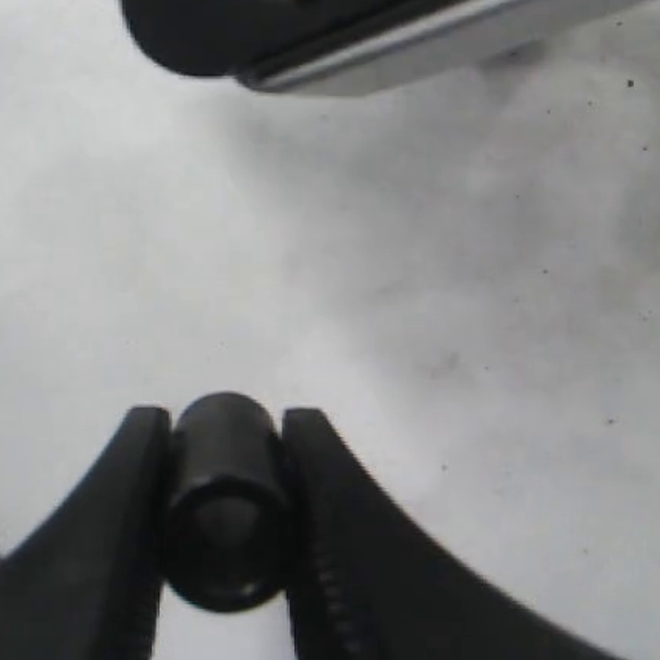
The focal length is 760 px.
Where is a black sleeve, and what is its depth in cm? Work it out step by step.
Pixel: (223, 499)
Edges: (163, 508), (291, 496)
Size in pixels = √((291 − 163)² + (508 − 496)²) = 129 px
Actual size ≈ 1.6 cm
Distance from the camera = focal length × actual size / size in pixels = 760 × 1.6 / 129 = 9.4 cm
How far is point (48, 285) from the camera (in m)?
0.225
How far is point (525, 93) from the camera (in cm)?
21.0
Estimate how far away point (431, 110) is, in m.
0.215
